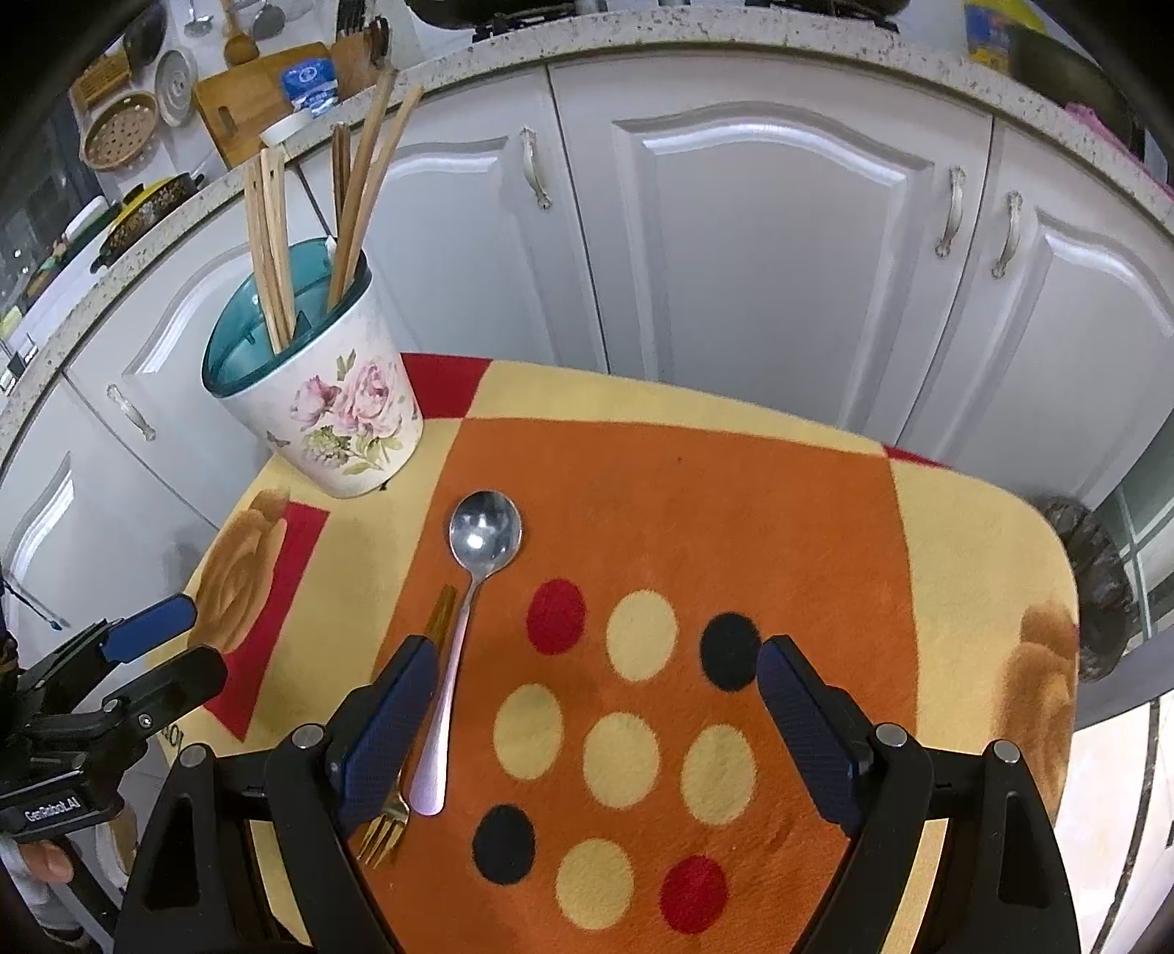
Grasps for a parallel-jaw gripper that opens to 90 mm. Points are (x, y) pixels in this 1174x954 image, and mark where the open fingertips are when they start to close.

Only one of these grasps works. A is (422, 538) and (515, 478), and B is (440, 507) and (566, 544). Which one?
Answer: B

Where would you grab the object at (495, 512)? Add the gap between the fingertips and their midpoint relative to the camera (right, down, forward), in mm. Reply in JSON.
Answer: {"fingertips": [[441, 573], [538, 505]], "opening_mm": 61, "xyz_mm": [-51, 9, 224]}

